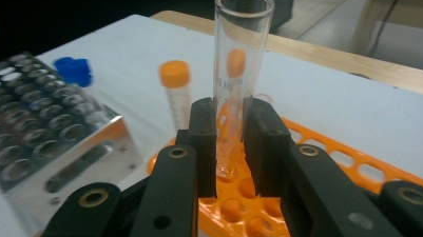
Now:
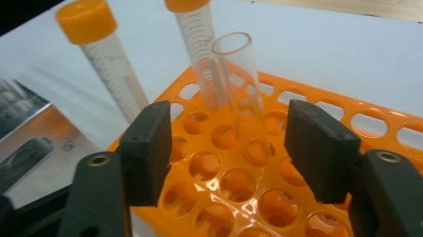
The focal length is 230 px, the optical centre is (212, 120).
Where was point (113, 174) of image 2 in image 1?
[187, 165]
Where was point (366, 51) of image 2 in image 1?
[353, 104]
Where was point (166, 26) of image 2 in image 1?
[194, 62]
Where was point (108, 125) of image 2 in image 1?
[144, 137]
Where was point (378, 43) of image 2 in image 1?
[362, 99]
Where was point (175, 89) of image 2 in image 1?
hidden
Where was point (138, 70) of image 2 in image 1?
hidden
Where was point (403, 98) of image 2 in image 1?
[375, 144]
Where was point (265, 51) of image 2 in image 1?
[274, 93]
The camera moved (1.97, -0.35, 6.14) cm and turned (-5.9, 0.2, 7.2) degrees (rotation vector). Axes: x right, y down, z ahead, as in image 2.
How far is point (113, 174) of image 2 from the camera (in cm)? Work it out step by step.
Same point in image 1: (187, 165)
Lens distortion: small
With the camera's turn undone = (187, 165) rotated by (5.9, -0.2, -7.2) degrees = (191, 144)
Parallax in x = 191 - 113 = 78 px
Pixels from centre = 191 - 212 = -21 px
Depth = (focal length * move right - pixels from centre * move ahead) / parallax = (230 * 1.97 - (-21) * 6.14) / 78 = (453.1 - (-128.94)) / 78 = 582.04 / 78 = 7.5 cm
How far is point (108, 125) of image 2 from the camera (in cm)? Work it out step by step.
Same point in image 1: (144, 137)
Lens distortion: small
With the camera's turn undone = (144, 137) rotated by (5.9, -0.2, -7.2) degrees = (145, 122)
Parallax in x = 145 - 108 = 37 px
Pixels from centre = 145 - 212 = -67 px
Depth = (focal length * move right - pixels from centre * move ahead) / parallax = (230 * 1.97 - (-67) * 6.14) / 37 = (453.1 - (-411.38)) / 37 = 864.48 / 37 = 23.4 cm
